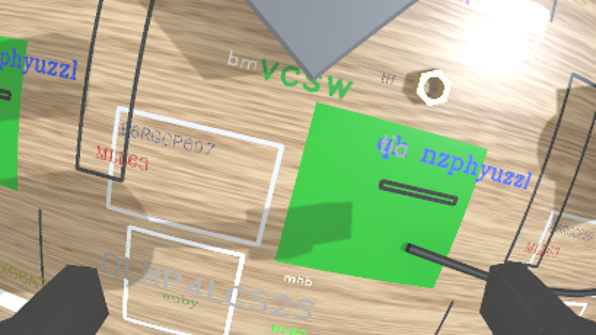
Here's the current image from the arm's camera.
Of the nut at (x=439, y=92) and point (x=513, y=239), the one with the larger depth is point (x=513, y=239).
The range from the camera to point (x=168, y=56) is 14.5 cm.
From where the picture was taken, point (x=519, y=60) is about 14.8 cm away.
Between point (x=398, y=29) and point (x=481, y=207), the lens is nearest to point (x=398, y=29).
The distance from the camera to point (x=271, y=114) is 15.3 cm.
